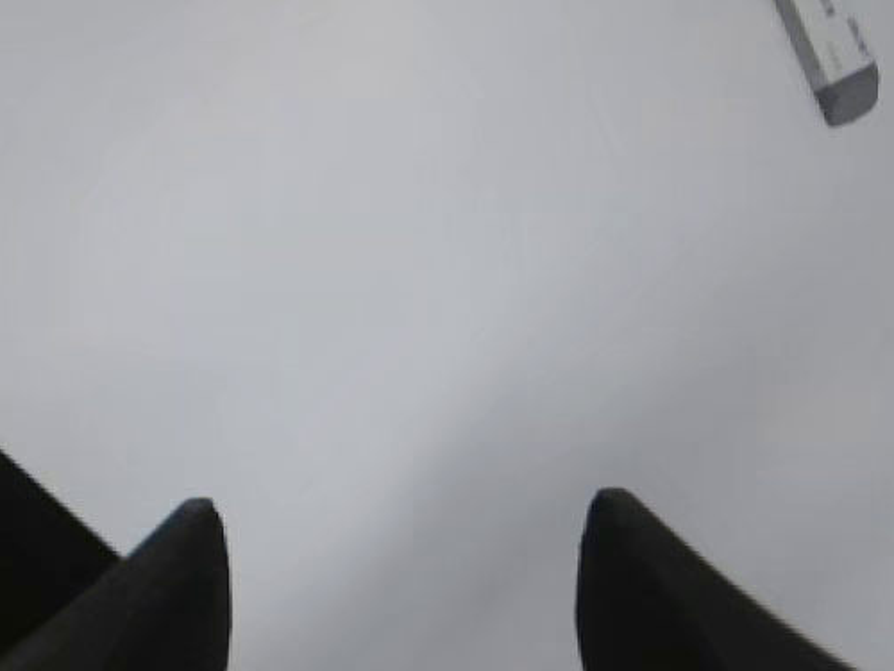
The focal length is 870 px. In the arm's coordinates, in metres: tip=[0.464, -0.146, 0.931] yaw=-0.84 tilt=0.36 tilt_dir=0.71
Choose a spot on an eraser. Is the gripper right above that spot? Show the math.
Eraser: pixel (835, 36)
Going straight down, the gripper lands at: (396, 430)
Error right in the image ≈ 0.128 m
Error up in the image ≈ 0.114 m
Image right, in the arm's axes = (cos(yaw), sin(yaw)) = (cos(-0.84), sin(-0.84)) = (0.667, -0.745)
Image up, in the arm's axes = (-sin(yaw), cos(yaw)) = (0.745, 0.667)
Move = error right * image right + error up * image up = 0.128 * (0.667, -0.745) + 0.114 * (0.745, 0.667) = (0.170, -0.019) m
Target = tip + move = (0.464, -0.146) + (0.170, -0.019) = (0.634, -0.165) m
Length of the move = sqrt(0.170^2 + (-0.019)^2) = 0.171 m
Lined up (within 0.02 m)? 0.171 >= 0.02, so no
